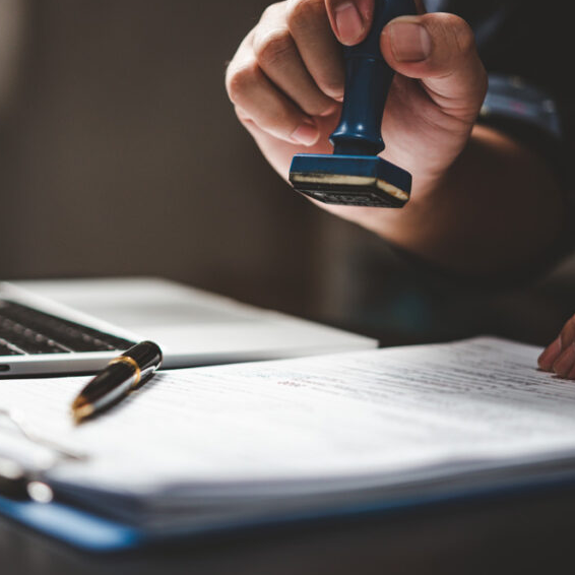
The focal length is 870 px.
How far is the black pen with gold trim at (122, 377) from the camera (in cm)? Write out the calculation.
Edge pixels: (70, 417), (161, 348)
Actual size ≈ 5.2 cm
Apparent size = √((161 - 70)² + (417 - 348)²) = 114 px
Depth = focal length × actual size / apparent size = 870 × 5.2 / 114 = 39.7 cm
